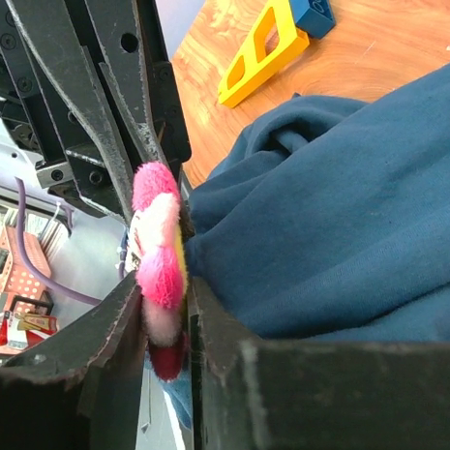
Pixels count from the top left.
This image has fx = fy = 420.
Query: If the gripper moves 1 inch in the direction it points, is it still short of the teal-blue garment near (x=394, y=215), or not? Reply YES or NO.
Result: NO
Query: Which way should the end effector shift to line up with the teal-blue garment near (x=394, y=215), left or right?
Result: right
